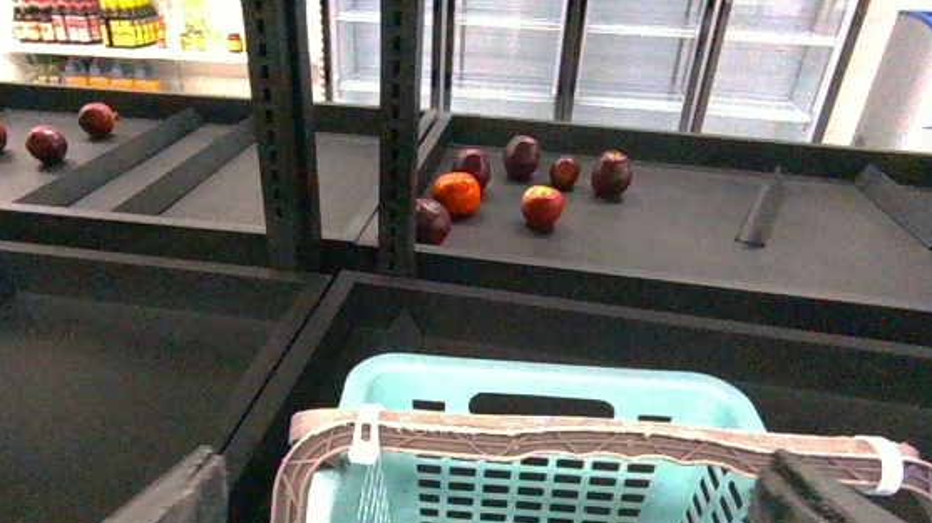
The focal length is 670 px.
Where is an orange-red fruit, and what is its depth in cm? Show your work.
Location: (457, 192)
Endpoints: (432, 195), (481, 195)
Span in the image = 481 - 432 = 49 px
Actual span: about 9.2 cm
Depth = focal length * actual span / span in the image = 670 * 9.2 / 49 = 125.8 cm
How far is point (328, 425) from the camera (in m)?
0.28
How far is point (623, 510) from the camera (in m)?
0.52
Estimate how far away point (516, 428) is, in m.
0.27
